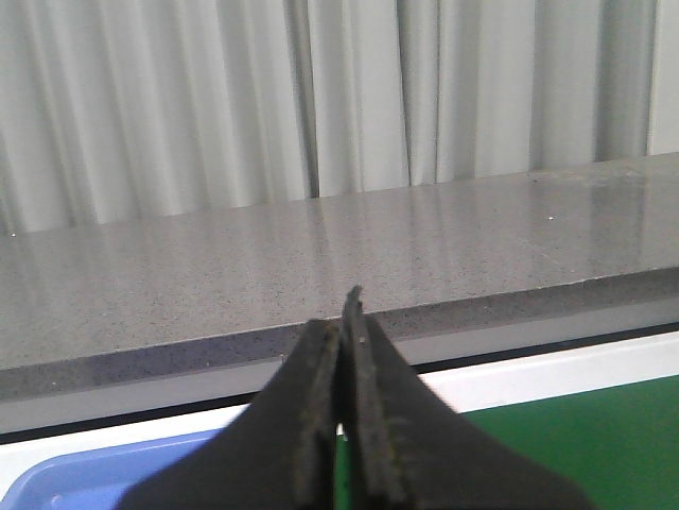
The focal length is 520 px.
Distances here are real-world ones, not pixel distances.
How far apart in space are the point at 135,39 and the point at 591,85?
1.013 metres

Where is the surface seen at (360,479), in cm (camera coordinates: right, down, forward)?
(0.3, 3.6, 7.7)

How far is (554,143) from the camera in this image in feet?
4.232

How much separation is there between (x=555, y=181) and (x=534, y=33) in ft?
1.093

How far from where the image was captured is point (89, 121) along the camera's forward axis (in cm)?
109.8

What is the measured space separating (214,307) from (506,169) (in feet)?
2.813

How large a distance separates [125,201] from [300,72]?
48.8cm

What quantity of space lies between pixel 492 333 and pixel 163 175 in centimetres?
81.0

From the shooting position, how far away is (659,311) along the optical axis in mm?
689

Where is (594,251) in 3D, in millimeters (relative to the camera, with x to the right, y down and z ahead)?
(354, 28, 730)

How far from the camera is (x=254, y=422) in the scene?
76 millimetres

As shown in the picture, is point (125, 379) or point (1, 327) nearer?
point (125, 379)

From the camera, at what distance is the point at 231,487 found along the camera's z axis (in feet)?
0.201

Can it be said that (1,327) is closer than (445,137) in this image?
Yes

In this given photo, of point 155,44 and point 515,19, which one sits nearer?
point 155,44

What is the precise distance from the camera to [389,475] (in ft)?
0.212

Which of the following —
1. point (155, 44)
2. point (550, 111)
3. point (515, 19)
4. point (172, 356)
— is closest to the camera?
point (172, 356)

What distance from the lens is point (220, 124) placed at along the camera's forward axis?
1145 mm

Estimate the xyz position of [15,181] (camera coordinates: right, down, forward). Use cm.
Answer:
(-69.0, -10.7, 111.3)

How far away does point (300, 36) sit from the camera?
1.142 metres

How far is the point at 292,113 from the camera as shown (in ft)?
3.802

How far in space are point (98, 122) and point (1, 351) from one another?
62.4 cm

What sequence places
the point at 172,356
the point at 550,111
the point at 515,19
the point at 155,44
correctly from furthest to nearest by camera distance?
the point at 550,111 → the point at 515,19 → the point at 155,44 → the point at 172,356
